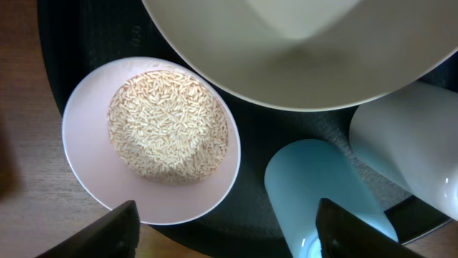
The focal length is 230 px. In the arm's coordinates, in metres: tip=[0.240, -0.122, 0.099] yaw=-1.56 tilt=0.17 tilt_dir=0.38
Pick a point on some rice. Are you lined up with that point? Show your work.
Rice: pixel (167, 125)
Spot straight below the gripper: (234, 150)
Offset right in the picture ≈ -0.053 m
Offset up in the picture ≈ 0.011 m
Picture right, in the arm's axes = (cos(yaw), sin(yaw)) = (cos(-1.56), sin(-1.56)) = (0.011, -1.000)
Picture up, in the arm's axes = (-sin(yaw), cos(yaw)) = (1.000, 0.011)
Move = offset right * picture right + offset up * picture up = -0.053 * (0.011, -1.000) + 0.011 * (1.000, 0.011) = (0.010, 0.053) m
Target = tip + move = (0.240, -0.122) + (0.010, 0.053) = (0.250, -0.069) m
Distance to move = sqrt(0.010^2 + 0.053^2) = 0.054 m
Lined up (within 0.02 m)? 0.054 >= 0.02, so no
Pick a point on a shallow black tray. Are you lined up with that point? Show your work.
Shallow black tray: pixel (96, 31)
Spot straight below the gripper: (234, 150)
Offset right in the picture ≈ -0.110 m
Offset up in the picture ≈ 0.079 m
Picture right, in the arm's axes = (cos(yaw), sin(yaw)) = (cos(-1.56), sin(-1.56)) = (0.011, -1.000)
Picture up, in the arm's axes = (-sin(yaw), cos(yaw)) = (1.000, 0.011)
Move = offset right * picture right + offset up * picture up = -0.110 * (0.011, -1.000) + 0.079 * (1.000, 0.011) = (0.078, 0.111) m
Target = tip + move = (0.240, -0.122) + (0.078, 0.111) = (0.318, -0.011) m
Distance to move = sqrt(0.078^2 + 0.111^2) = 0.136 m
Lined up (within 0.02 m)? 0.136 >= 0.02, so no
